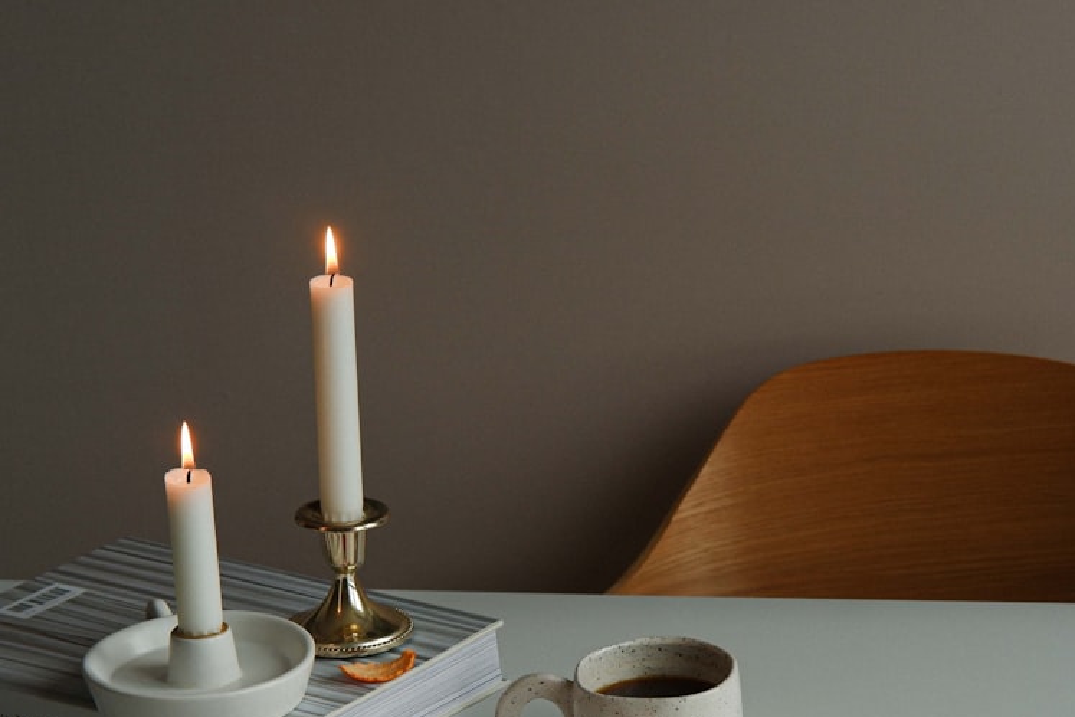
camera-to-lit candle at (336, 389) distance (centimetres): 123
the brass candlestick z-depth (centimetres): 127
direct distance the brass candlestick at (347, 595)–the white ceramic candle holder at (199, 674) (centimetres): 13
line length the lit candle at (336, 389) to the spot at pixel (38, 644) (centimetres): 20
the white ceramic candle holder depth value (centimetres): 115
depth to the spot at pixel (331, 347) (centimetres): 122
